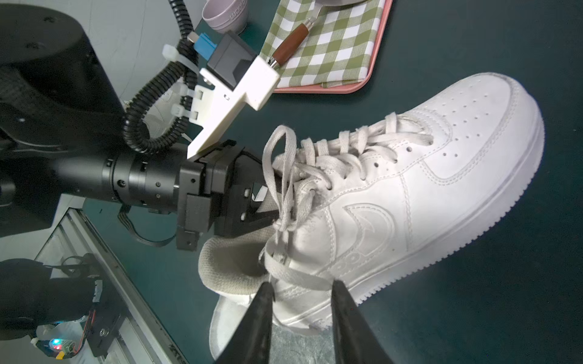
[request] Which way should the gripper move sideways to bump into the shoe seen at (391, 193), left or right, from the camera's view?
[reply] Right
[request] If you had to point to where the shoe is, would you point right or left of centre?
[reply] Right
